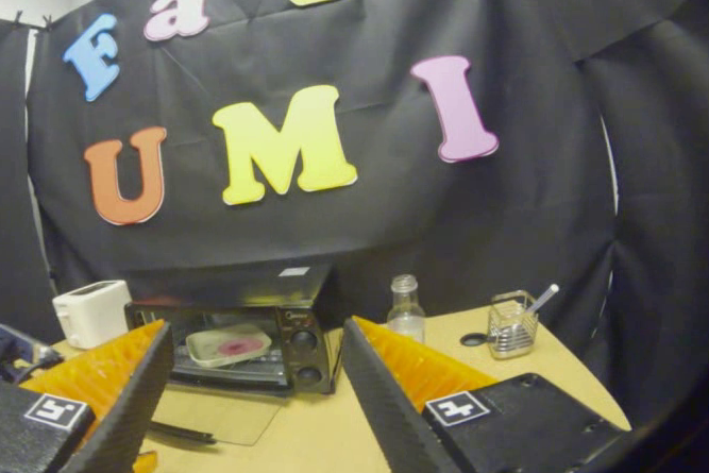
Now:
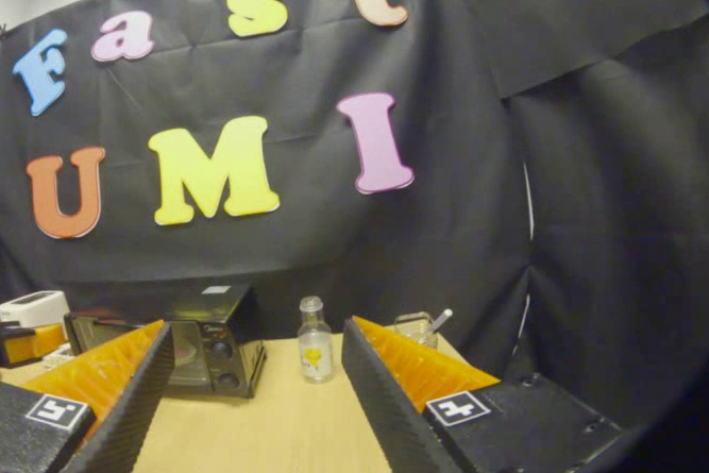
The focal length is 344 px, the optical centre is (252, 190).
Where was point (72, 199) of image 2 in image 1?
[134, 183]
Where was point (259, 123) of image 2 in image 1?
[330, 92]
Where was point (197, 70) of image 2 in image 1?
[257, 42]
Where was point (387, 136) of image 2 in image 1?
[467, 101]
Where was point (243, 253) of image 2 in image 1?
[321, 231]
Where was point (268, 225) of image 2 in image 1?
[346, 201]
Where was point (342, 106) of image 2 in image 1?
[417, 71]
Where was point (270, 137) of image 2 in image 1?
[342, 106]
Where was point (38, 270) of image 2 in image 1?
[100, 259]
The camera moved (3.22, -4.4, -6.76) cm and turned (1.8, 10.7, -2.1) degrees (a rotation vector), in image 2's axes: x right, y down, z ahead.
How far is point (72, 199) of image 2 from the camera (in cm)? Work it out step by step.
Match in image 1: (134, 183)
Lens distortion: too large to triangulate
Depth by eye ~ 99.8 cm
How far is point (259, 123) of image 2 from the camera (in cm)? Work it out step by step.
Match in image 1: (330, 92)
Lens distortion: too large to triangulate
Depth by eye ~ 93.2 cm
